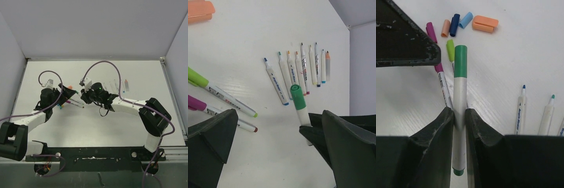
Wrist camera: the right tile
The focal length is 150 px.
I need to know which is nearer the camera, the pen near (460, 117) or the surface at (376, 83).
The pen near (460, 117).
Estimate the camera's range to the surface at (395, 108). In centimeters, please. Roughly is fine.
About 25 cm.
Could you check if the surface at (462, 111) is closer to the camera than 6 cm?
No.
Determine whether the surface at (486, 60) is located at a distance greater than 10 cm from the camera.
Yes.
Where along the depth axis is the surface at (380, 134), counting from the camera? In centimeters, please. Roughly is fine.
About 25 cm.
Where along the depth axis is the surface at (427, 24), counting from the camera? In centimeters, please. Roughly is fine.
About 28 cm.
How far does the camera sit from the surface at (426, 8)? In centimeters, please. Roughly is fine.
About 29 cm.
